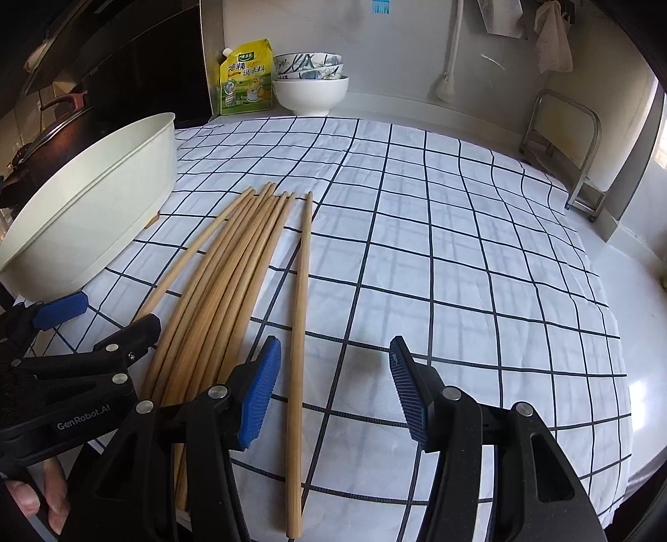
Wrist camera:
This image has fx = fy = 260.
Q: Tell me how far into the scene the spot at (278,391) sits, measured from the camera. Give it in millimeters. Roughly is fine. Return JSON.
A: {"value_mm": 117}
Q: Tell me how far into the scene the spot at (203,172) sits, measured from the camera. Give it in millimeters. Roughly is fine. Return JSON.
A: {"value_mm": 254}
Q: Tell me how far into the scene the spot at (423,474) sits, measured from the camera. Give it in millimeters. Roughly is fine. Return JSON.
A: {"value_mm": 90}
